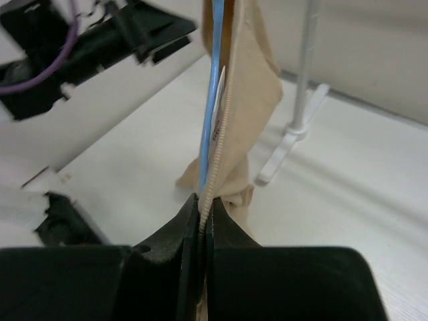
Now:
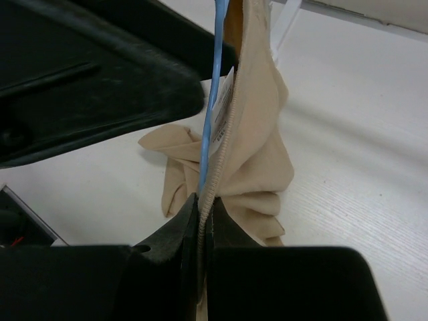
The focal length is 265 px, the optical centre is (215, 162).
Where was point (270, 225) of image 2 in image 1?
hidden
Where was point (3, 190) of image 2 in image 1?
[73, 204]
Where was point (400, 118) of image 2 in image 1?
[406, 187]
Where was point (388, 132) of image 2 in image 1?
[395, 197]
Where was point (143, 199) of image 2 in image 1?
hidden
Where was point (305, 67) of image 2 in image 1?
[329, 139]
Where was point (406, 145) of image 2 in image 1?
[411, 209]
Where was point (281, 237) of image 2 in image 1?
hidden
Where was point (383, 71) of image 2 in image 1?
[392, 149]
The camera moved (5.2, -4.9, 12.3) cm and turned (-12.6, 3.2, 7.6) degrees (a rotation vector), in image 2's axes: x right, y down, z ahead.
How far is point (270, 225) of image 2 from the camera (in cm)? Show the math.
Match in image 1: hidden, so can't triangulate
Estimated depth ≈ 42.0 cm
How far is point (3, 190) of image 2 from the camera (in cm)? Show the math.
Match in image 1: (73, 204)
Lens distortion: small
With the camera's turn undone = (73, 204) rotated by (12.6, -3.2, -7.6) degrees = (59, 166)
Disparity in x = 59 − 3 = 56 px
Pixels from centre = 59 − 215 = -156 px
Depth = (focal length × move right − pixels from centre × move ahead) / disparity = (265 × 5.2 − (-156) × 12.3) / 56 = (1378 − (-1918.8)) / 56 = 3296.8 / 56 = 58.9 cm
